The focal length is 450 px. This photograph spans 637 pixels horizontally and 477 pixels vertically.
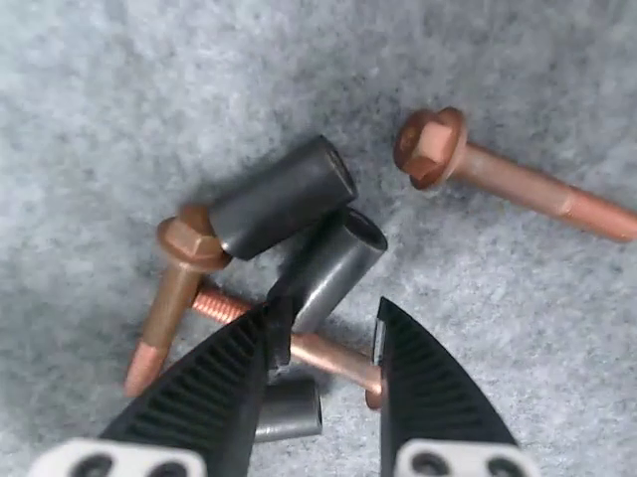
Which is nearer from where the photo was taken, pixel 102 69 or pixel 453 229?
pixel 102 69

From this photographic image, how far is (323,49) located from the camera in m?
0.107

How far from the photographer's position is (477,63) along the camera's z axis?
11.0cm

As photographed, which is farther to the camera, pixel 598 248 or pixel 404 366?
pixel 598 248

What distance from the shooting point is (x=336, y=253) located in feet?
0.378

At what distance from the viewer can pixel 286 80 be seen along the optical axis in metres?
0.110

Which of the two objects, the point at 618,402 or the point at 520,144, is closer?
the point at 520,144

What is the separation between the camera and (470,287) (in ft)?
0.465

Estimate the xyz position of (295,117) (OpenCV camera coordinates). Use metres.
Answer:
(-0.008, -0.031, 0.115)

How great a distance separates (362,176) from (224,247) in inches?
1.64

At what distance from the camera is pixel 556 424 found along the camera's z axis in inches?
6.92

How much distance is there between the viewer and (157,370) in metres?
0.145

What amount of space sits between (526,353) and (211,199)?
0.118 m

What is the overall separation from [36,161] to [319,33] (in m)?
0.080

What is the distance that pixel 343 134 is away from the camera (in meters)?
0.117

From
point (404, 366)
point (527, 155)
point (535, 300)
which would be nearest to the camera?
point (404, 366)

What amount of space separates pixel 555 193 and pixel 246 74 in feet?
0.276

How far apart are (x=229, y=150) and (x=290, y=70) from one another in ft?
0.085

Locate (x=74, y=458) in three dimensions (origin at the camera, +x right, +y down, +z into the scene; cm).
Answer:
(-3.5, 3.0, 6.2)

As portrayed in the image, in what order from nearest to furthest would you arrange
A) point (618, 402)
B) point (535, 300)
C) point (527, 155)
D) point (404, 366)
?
point (404, 366), point (527, 155), point (535, 300), point (618, 402)

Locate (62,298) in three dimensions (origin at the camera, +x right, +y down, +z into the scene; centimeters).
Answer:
(-8.1, 1.8, 13.8)

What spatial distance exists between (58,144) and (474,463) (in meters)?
0.119

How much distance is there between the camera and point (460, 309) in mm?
146
